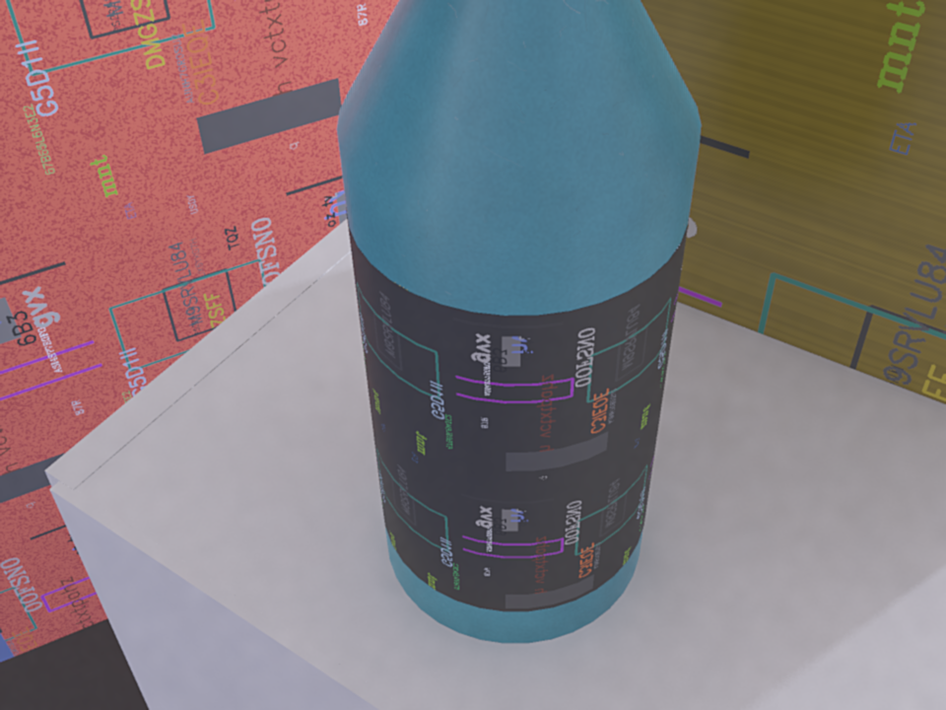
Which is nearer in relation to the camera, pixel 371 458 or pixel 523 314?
pixel 523 314

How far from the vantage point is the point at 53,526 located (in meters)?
1.03

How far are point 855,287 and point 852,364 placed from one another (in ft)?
0.10

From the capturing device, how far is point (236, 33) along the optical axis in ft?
2.62

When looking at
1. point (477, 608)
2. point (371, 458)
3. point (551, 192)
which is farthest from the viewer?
point (371, 458)

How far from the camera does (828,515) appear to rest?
32.0cm

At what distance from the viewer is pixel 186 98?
81.4cm

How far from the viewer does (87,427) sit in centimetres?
97.0

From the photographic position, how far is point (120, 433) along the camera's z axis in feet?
1.13

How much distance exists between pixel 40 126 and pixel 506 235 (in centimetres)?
66.4

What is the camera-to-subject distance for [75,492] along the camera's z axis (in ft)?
1.08

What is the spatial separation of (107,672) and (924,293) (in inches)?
24.41

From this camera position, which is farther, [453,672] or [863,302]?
[863,302]

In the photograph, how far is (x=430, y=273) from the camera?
21.0cm

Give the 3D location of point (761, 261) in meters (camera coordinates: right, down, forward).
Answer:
(0.086, -0.028, 0.350)

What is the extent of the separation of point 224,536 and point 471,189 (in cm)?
15.9

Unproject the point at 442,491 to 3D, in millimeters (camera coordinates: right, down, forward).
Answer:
(-7, 30, 256)

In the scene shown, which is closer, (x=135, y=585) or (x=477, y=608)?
(x=477, y=608)

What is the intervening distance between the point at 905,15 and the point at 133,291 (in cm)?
72.3

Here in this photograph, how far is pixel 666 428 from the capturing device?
34.3 cm

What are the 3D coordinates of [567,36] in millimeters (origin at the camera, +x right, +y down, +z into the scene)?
(15, -52, 190)

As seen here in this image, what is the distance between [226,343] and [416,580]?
117 mm

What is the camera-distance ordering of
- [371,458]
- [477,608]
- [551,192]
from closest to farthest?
[551,192], [477,608], [371,458]
